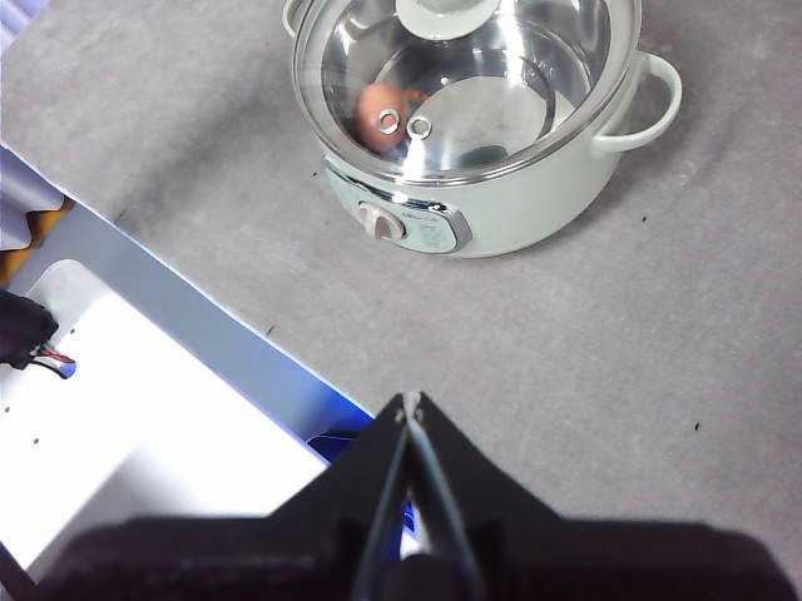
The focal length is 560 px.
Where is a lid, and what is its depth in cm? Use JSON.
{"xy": [471, 77], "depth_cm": 50.0}
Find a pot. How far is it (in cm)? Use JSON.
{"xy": [501, 199], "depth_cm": 37.2}
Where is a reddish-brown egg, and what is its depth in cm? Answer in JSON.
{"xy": [380, 107], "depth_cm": 47.0}
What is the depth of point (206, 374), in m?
0.597
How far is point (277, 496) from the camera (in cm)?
53.5
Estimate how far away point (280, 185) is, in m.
0.552
